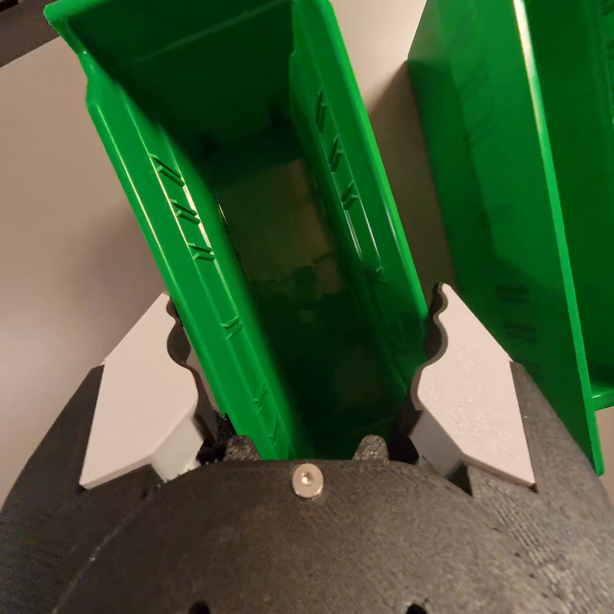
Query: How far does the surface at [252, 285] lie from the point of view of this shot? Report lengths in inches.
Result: 8.3 inches.
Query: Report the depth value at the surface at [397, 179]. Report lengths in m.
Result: 0.204 metres.
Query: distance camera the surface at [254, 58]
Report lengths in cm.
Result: 13.4 centimetres.
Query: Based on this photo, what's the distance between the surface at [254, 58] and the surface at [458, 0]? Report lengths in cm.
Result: 10.5 centimetres.
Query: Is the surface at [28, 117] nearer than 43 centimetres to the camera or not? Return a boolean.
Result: True
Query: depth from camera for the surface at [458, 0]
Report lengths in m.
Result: 0.128 metres.
